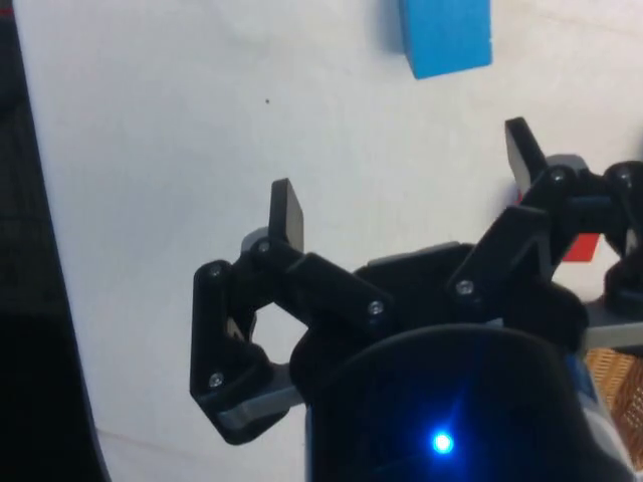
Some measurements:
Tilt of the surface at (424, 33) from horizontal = 3°
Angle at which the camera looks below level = 56°
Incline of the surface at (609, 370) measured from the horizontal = 2°
